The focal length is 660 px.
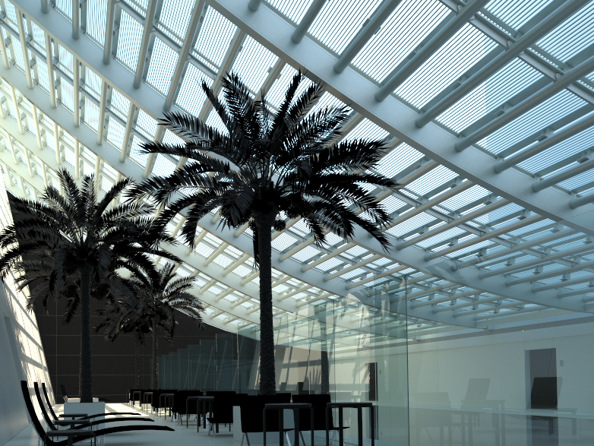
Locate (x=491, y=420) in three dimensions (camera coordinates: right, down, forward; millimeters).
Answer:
(2254, 2259, 7481)

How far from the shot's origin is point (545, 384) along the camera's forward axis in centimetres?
670

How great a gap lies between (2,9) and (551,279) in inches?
759

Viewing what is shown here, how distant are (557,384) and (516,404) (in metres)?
0.69

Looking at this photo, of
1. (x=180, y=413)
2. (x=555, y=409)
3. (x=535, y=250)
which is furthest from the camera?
(x=180, y=413)

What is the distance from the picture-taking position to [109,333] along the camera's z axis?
36608 mm

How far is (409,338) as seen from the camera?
31.2ft

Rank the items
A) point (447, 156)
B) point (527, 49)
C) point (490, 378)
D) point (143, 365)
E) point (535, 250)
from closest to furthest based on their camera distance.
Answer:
point (535, 250) → point (490, 378) → point (527, 49) → point (447, 156) → point (143, 365)

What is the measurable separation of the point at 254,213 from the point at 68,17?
9.14 metres

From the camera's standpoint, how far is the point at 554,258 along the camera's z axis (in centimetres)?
683

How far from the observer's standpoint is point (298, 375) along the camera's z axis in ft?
46.1

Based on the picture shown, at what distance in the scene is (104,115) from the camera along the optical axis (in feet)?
71.2

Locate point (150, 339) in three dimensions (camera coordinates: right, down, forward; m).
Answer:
(-9.27, 7.25, 41.13)

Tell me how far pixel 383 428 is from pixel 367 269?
13959 millimetres

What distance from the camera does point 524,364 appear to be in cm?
705

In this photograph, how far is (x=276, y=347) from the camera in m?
14.8

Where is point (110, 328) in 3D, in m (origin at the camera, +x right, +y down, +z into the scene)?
(-11.65, 6.47, 40.52)

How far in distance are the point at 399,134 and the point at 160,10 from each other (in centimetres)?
608

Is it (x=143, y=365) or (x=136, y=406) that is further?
(x=143, y=365)

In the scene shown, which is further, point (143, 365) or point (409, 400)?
point (143, 365)

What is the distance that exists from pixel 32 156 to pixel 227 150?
79.2ft

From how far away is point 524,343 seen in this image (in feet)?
23.3

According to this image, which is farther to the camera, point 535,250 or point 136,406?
point 136,406
